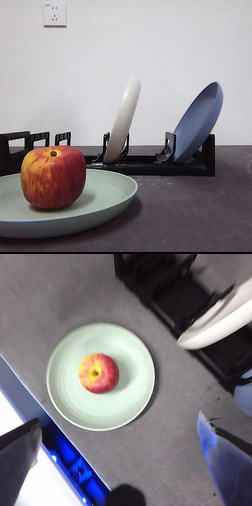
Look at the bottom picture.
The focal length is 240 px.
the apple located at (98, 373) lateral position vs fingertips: left: 37 millimeters
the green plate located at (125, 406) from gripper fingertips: 300 millimeters
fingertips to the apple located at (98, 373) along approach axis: 252 millimeters
